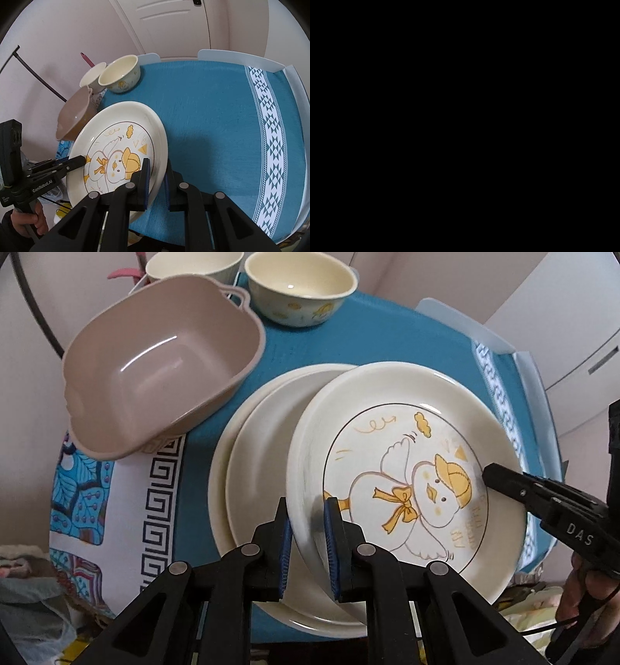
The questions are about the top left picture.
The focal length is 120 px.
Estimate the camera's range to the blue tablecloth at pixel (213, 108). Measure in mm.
185 mm

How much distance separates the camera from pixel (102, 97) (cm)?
28.7 cm

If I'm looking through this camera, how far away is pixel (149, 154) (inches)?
5.3 in

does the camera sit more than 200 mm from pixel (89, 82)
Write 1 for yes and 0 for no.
1

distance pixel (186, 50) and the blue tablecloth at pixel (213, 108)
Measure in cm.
106.0 cm

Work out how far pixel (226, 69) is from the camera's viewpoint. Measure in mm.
204 mm

